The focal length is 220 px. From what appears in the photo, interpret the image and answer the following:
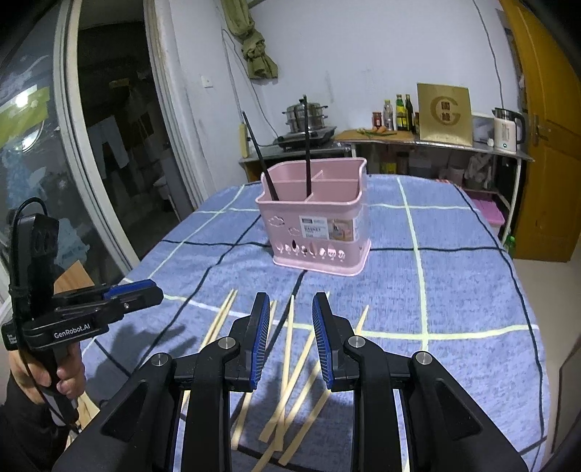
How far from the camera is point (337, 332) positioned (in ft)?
0.29

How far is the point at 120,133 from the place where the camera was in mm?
1970

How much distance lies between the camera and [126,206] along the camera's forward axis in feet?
8.92

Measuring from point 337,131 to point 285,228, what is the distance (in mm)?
1430

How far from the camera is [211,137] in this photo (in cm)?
117.3

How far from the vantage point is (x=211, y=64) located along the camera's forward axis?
3.310 feet

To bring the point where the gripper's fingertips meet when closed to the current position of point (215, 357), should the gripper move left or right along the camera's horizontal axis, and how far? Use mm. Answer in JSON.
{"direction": "left", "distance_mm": 26}

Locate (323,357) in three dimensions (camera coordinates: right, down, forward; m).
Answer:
(0.014, 0.045, 0.080)

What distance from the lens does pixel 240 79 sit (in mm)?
1247

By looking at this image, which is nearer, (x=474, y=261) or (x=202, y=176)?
(x=474, y=261)

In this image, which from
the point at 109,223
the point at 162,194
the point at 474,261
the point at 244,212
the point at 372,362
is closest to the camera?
the point at 372,362

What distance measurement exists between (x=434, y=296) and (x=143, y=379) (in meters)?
0.29

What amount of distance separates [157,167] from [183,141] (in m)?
2.10

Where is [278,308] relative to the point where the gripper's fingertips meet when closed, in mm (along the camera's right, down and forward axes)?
(-15, 47, 150)

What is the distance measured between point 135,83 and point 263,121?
2107 millimetres

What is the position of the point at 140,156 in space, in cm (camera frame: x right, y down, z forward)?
(-216.0, -127.4, 254.9)

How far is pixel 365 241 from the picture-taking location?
324mm

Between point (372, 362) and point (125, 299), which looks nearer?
point (372, 362)

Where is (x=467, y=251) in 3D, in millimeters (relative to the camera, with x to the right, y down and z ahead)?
(281, 12, 268)

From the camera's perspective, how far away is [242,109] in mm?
1325

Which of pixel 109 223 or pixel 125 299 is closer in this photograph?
pixel 125 299

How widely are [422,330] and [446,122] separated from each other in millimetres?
1099

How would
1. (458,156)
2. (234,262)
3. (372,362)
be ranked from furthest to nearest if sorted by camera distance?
(458,156) > (234,262) > (372,362)

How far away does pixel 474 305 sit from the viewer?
0.19 m

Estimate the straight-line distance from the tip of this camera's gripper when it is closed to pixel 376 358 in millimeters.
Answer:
68

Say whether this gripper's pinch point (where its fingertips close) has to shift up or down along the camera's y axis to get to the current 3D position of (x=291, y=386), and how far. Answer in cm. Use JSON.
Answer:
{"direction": "down", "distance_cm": 10.3}

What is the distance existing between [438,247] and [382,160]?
4.067 ft
